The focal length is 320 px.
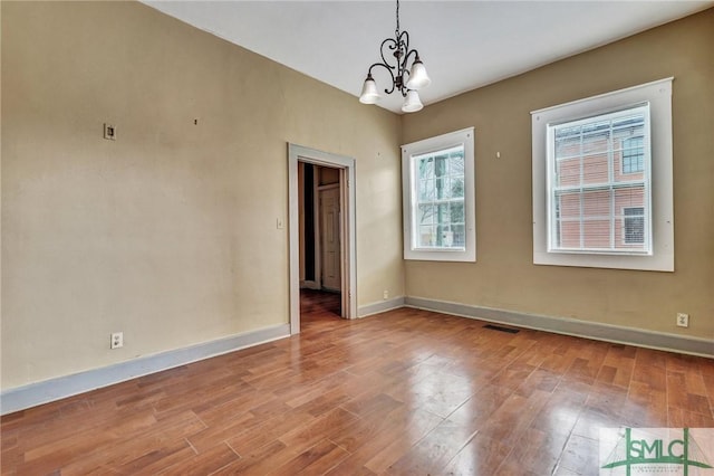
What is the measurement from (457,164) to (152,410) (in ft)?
14.2

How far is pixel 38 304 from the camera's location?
2.24 meters

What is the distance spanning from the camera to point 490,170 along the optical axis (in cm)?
423

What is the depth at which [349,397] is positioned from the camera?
2266mm

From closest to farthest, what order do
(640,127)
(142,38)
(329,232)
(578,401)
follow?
(578,401) < (142,38) < (640,127) < (329,232)

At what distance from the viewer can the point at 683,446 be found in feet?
5.50

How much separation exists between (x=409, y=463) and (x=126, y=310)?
2.40 metres

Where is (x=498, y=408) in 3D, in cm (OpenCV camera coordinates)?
(91, 110, 208)

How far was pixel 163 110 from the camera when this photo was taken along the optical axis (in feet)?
9.26

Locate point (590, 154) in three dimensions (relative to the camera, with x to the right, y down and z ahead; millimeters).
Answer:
(2544, -905, 3512)

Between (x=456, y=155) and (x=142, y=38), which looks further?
(x=456, y=155)

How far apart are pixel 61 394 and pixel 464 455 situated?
8.97 ft

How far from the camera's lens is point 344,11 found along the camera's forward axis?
280 centimetres

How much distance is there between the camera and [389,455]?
5.43 feet

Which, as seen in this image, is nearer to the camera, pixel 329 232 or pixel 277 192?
pixel 277 192

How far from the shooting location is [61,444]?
1.79 m

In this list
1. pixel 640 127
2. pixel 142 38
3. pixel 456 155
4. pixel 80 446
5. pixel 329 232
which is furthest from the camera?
pixel 329 232

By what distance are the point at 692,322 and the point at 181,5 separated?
5323 millimetres

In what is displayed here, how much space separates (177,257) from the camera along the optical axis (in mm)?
2881

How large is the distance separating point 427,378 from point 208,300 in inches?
83.1

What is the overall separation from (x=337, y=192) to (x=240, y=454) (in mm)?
5673

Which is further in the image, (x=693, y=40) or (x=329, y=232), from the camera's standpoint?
(x=329, y=232)

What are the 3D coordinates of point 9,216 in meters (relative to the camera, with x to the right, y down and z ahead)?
(-2.30, -0.14, 2.14)
